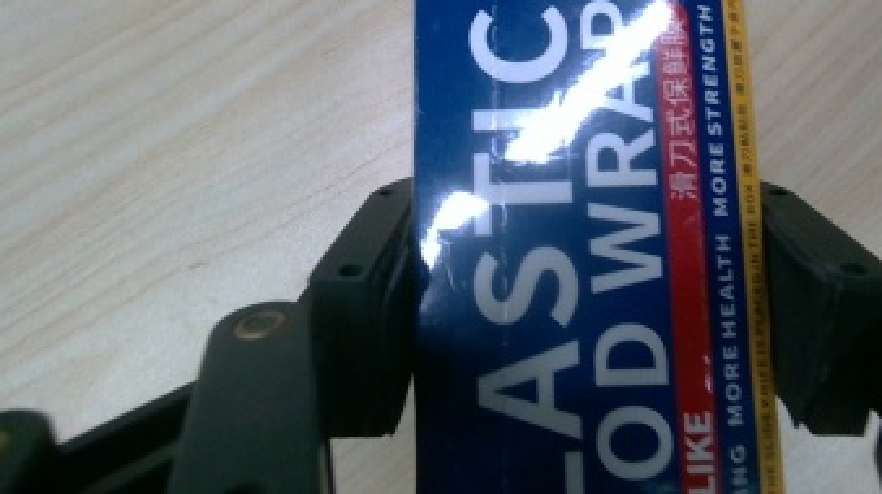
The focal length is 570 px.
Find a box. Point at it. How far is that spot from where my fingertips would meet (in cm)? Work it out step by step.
Where the fingertips would meet: pixel (571, 219), depth ~ 11.4 cm
Box: pixel (594, 360), depth ~ 6.8 cm
Ahead = object depth - fingertip depth = 6.8 - 11.4 = -4.6 cm
Right of the fingertips ~ -0.1 cm
Down from the fingertips ~ 1.4 cm
Distance = sqrt(ahead**2 + right**2 + down**2) = sqrt((-4.6)**2 + (-0.1)**2 + 1.4**2) = 4.8 cm
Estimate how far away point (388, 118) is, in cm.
13.2
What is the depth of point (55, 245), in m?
0.121
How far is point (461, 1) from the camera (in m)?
0.073
